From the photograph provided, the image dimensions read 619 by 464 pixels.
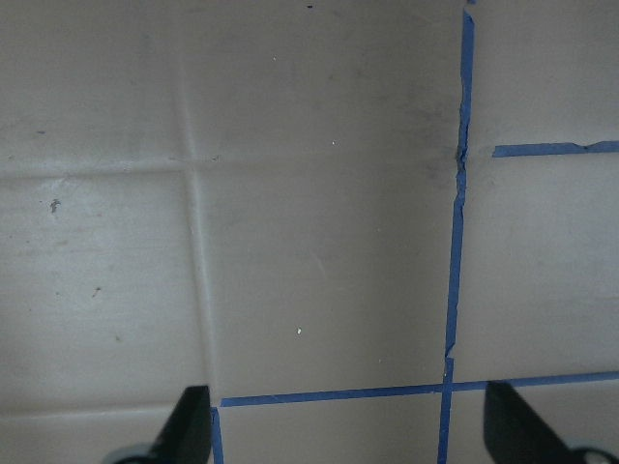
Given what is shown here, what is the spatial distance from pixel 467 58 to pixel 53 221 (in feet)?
1.251

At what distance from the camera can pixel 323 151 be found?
38.7 centimetres

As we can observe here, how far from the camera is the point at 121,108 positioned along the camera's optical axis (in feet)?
1.206

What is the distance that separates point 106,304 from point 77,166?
12.9cm

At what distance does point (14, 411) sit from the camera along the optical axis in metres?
0.440

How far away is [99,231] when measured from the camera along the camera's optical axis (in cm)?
39.7

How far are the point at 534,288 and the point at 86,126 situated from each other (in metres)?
0.433

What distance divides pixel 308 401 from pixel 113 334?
20.2 centimetres

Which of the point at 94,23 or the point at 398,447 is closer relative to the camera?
the point at 94,23

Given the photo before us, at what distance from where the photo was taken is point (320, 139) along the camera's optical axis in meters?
0.384

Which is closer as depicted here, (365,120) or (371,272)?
(365,120)

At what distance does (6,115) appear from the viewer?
363 mm

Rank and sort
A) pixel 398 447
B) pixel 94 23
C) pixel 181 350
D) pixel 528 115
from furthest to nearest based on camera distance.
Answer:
pixel 398 447 → pixel 181 350 → pixel 528 115 → pixel 94 23

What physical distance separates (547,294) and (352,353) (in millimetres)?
200

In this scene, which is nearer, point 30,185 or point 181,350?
point 30,185

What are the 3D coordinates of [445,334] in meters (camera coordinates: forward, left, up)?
(0.445, -0.131, -0.103)

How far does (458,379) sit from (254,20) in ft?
1.282

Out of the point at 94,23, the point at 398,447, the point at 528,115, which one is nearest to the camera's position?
the point at 94,23

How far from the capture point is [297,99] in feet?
1.227

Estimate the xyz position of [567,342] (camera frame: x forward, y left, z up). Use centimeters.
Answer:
(45.7, -26.0, -11.4)

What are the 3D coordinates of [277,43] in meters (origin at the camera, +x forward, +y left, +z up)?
(0.360, 0.029, 0.152)

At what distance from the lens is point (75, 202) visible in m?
0.388

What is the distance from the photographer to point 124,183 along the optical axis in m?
0.386
